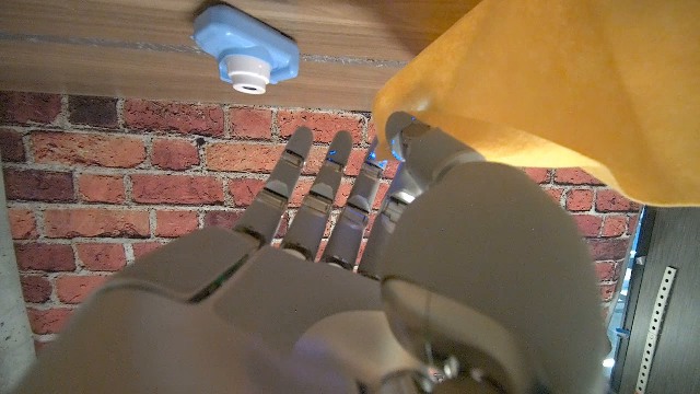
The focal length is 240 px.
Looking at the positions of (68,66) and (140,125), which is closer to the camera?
(68,66)

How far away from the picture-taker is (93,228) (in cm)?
50.4

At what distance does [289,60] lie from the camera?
224 mm

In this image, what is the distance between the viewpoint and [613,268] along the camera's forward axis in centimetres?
75.2

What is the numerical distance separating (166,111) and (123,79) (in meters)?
0.130

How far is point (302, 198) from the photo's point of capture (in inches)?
21.78

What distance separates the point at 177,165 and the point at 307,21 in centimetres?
45.6

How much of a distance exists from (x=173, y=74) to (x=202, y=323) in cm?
41.0

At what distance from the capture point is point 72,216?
1.621ft

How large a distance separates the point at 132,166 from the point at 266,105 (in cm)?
29.5

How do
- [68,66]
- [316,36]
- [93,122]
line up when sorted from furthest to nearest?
[93,122], [68,66], [316,36]

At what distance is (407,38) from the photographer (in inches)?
8.84

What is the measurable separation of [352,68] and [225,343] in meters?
0.307

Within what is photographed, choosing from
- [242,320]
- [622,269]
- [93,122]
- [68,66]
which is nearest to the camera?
[242,320]

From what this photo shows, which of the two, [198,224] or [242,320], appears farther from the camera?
[198,224]

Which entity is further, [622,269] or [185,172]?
[622,269]

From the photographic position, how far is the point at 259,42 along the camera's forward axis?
0.200m

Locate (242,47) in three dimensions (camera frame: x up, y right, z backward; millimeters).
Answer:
(118, -90, -196)

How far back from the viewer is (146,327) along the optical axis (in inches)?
1.89

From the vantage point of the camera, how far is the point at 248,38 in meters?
0.194

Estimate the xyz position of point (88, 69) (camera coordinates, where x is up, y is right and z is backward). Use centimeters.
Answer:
(16.9, -35.8, -32.7)

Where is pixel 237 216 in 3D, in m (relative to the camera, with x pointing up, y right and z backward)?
(-0.022, -0.261, -0.545)

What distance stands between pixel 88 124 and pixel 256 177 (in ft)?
1.058
